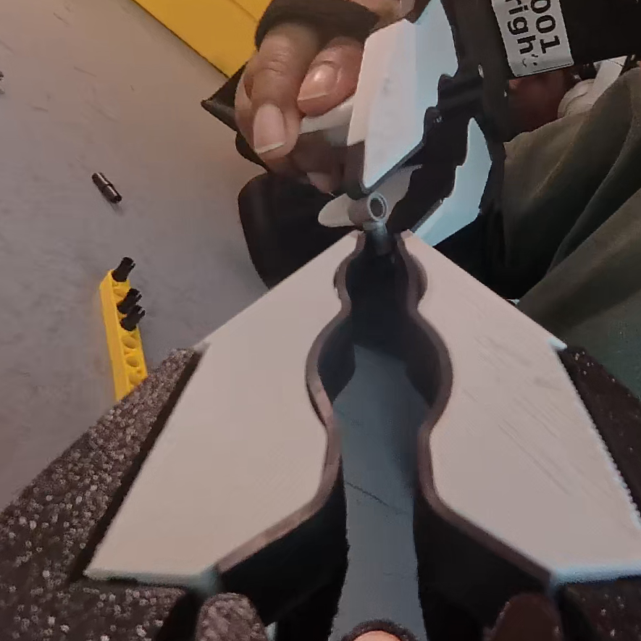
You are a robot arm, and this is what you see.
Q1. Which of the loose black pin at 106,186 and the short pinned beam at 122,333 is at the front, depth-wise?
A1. The nearer one is the short pinned beam.

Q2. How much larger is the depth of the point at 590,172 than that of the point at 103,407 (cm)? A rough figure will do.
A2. The point at 590,172 is farther by 18 centimetres.

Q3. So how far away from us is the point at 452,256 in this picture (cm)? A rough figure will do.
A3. Around 41 centimetres.

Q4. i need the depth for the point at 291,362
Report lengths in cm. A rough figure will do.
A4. The point at 291,362 sits about 10 centimetres away.

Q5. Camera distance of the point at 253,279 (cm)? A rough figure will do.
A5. About 30 centimetres from the camera.

